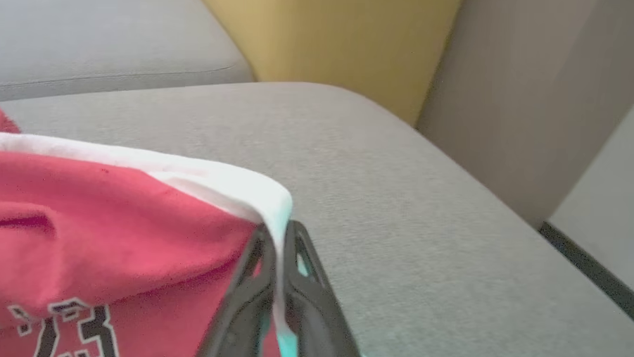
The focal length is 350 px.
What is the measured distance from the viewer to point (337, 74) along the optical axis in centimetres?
57.4

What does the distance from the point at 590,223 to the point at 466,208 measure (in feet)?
2.039

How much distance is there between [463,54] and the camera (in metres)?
0.629

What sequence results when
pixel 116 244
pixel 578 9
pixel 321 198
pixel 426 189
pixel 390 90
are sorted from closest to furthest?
pixel 116 244, pixel 321 198, pixel 426 189, pixel 578 9, pixel 390 90

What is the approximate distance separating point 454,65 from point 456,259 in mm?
509

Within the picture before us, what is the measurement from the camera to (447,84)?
66.2 centimetres

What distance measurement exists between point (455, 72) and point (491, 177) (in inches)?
7.55

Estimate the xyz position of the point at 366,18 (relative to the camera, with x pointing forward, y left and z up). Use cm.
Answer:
(53.7, -7.1, 23.3)

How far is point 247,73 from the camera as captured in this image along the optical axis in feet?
1.928

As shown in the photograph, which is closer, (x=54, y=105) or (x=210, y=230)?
(x=210, y=230)

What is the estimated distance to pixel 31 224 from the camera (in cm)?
10.7

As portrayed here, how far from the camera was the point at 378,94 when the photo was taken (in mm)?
626

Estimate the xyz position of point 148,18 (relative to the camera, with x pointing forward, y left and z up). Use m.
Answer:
(0.614, 0.303, 0.289)

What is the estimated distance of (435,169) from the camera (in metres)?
0.319

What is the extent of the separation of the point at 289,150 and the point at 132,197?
0.189 metres

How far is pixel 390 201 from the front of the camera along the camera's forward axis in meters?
0.261

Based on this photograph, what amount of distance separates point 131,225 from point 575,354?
230 millimetres

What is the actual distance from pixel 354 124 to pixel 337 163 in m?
0.086

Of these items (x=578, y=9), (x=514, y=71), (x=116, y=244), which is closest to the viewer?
(x=116, y=244)

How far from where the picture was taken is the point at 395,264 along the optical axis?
0.696 feet

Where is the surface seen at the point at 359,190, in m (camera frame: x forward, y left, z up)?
(0.265, -0.032, -0.009)

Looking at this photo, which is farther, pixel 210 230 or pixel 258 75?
pixel 258 75
